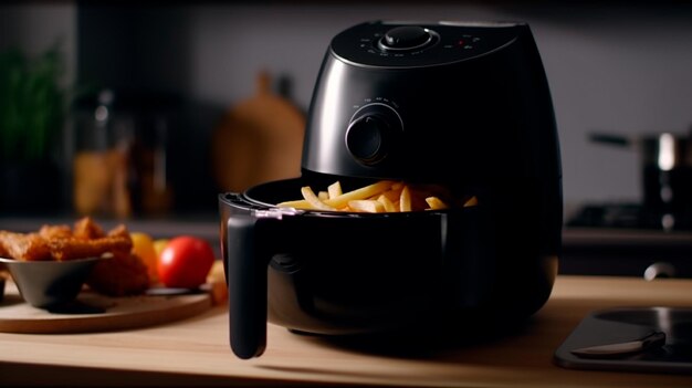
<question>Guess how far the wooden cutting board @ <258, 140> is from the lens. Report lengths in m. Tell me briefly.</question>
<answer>I'd estimate 3.40 m.</answer>
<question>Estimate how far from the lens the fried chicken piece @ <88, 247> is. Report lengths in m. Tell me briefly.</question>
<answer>I'd estimate 1.58 m.</answer>
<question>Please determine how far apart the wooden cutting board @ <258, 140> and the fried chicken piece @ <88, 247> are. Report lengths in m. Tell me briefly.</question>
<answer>It's about 1.83 m.</answer>
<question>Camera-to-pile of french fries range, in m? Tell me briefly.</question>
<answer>Looks like 1.47 m.</answer>
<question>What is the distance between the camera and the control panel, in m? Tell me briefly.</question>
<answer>Maybe 1.52 m.</answer>
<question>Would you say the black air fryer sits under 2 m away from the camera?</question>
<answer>yes</answer>
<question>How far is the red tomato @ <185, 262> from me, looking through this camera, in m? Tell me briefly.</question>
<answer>It's about 1.69 m away.</answer>
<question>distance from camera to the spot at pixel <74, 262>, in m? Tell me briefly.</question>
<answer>Looks like 1.54 m.</answer>
